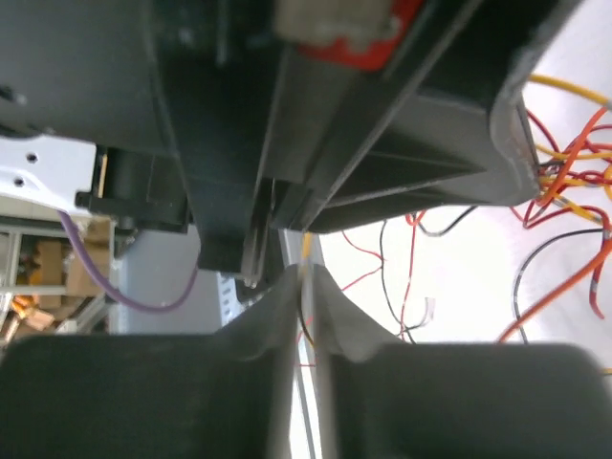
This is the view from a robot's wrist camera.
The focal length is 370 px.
How far from the camera would you say point x=416, y=181 is?
Answer:
0.089 m
Of point x=307, y=409 and point x=554, y=98, which has the smaller depth?
Answer:
point x=554, y=98
From the camera, how far is point x=285, y=252?
Answer:
0.335 m
Quick one: depth of point x=240, y=340?
Answer:
0.074 m
Say the depth of point x=43, y=183.
Answer:
0.249 m
Straight-line distance, point x=240, y=340 to point x=568, y=269?
Answer:
0.167 m
